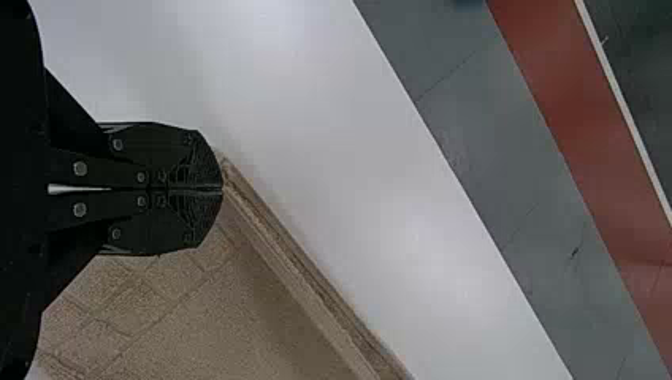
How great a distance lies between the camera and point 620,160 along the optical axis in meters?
2.31

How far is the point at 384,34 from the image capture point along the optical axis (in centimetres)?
143.3

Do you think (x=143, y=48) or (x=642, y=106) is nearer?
(x=143, y=48)

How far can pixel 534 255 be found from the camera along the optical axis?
1769 mm

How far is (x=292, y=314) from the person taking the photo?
28.1cm

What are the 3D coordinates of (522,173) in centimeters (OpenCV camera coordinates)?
(96.7, -7.9, 177.5)

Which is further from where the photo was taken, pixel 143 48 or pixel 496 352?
pixel 496 352

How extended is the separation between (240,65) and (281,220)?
131 millimetres

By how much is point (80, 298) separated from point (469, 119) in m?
1.66

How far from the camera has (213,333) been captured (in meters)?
0.25

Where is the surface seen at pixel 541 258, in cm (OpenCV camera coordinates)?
(107.7, 37.0, 179.0)

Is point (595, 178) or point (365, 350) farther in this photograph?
point (595, 178)

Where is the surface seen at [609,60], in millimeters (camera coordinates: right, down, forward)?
(1902, -891, 2366)

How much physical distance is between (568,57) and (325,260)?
2474mm

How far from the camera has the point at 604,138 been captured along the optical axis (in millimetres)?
2234

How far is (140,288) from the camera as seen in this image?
22.8 centimetres

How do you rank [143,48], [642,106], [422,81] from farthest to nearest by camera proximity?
[642,106]
[422,81]
[143,48]

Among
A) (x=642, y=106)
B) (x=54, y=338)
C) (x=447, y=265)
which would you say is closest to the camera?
(x=54, y=338)

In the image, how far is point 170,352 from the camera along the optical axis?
23.2 centimetres

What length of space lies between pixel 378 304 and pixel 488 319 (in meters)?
0.16

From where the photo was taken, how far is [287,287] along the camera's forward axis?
0.28m

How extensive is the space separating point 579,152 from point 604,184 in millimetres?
329

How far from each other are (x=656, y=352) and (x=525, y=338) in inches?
112.33
